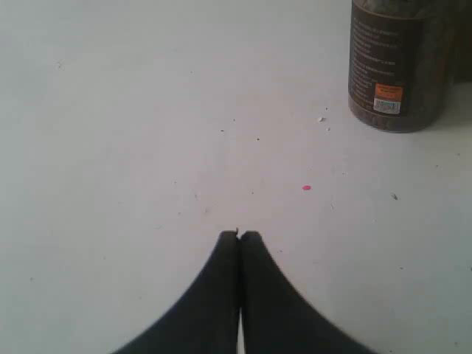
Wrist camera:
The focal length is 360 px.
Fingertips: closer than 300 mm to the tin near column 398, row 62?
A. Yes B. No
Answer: A.
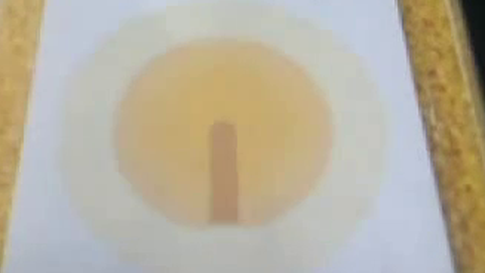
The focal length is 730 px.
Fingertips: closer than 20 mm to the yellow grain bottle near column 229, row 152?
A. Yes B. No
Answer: B.
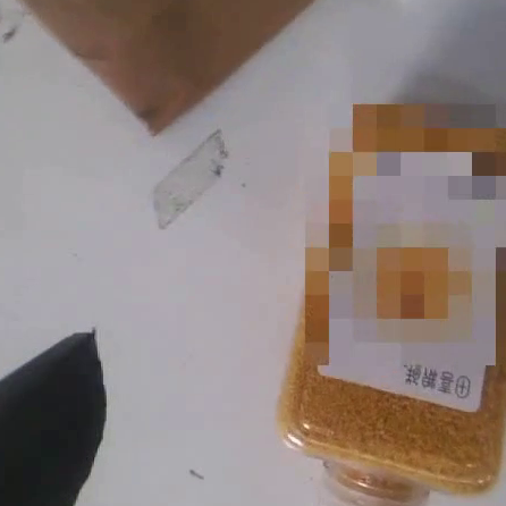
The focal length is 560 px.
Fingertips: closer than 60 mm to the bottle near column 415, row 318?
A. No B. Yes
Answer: A.
